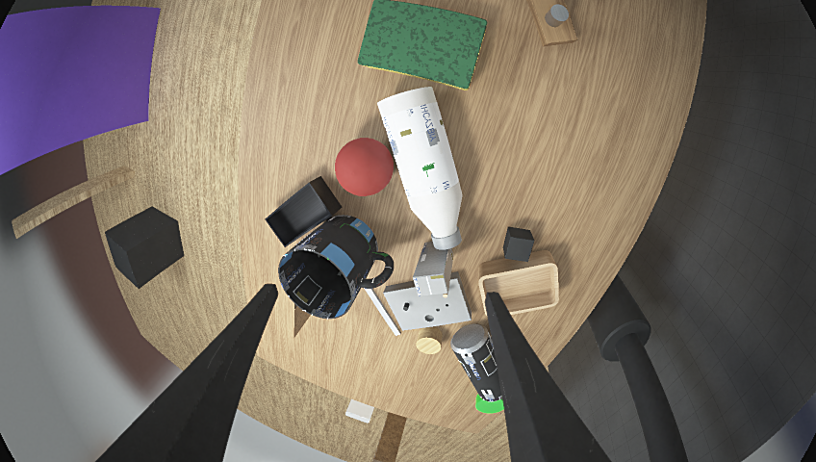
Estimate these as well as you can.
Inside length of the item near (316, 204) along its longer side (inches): 3.5 inches
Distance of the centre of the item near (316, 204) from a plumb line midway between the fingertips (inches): 6.8 inches
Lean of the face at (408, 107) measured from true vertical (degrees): 79 degrees
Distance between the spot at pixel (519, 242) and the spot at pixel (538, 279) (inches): 2.9 inches
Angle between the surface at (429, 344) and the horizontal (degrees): 1 degree
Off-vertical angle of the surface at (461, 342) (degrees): 0 degrees
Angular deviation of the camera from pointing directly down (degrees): 28 degrees
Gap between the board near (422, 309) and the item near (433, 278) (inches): 0.9 inches
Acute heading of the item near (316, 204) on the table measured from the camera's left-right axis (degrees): 33 degrees
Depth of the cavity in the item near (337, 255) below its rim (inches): 3.5 inches
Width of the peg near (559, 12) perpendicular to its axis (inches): 0.7 inches
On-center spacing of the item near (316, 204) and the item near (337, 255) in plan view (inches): 2.8 inches
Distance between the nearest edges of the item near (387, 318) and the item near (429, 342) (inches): 1.1 inches
